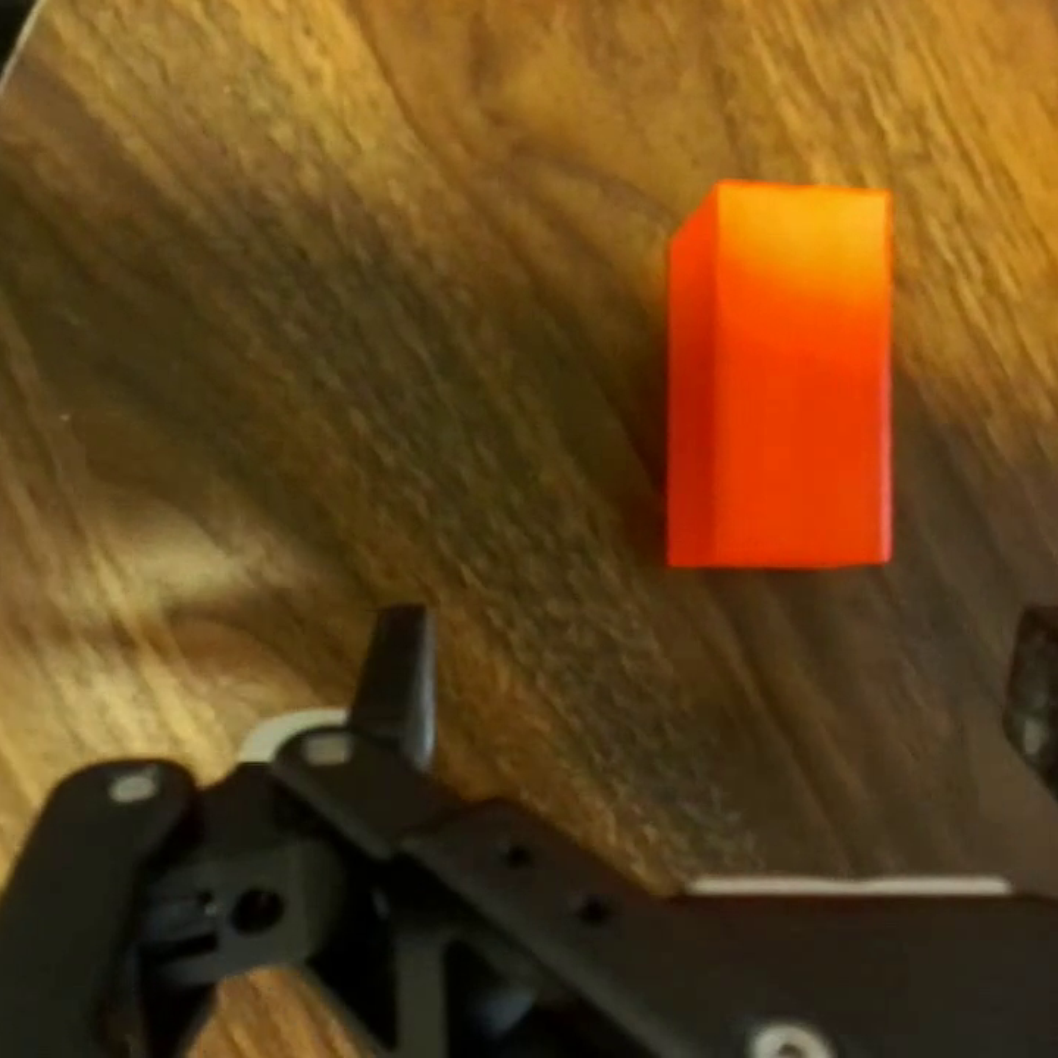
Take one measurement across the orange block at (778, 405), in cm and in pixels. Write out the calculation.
Actual span ≈ 6.0 cm
Edge pixels: (778, 569), (780, 184)
Span in pixels = sqrt((780 - 778)^2 + (569 - 184)^2) = 385 px
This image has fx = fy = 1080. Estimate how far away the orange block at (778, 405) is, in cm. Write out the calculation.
Distance from the camera = focal length * actual span / span in pixels = 1080 * 6.0 / 385 = 16.8 cm
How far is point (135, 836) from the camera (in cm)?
10.0
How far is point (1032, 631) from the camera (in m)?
0.15
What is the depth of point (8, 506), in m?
0.18
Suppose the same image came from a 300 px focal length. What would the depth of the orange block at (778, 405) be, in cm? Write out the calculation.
Distance from the camera = focal length * actual span / span in pixels = 300 * 6.0 / 385 = 4.7 cm
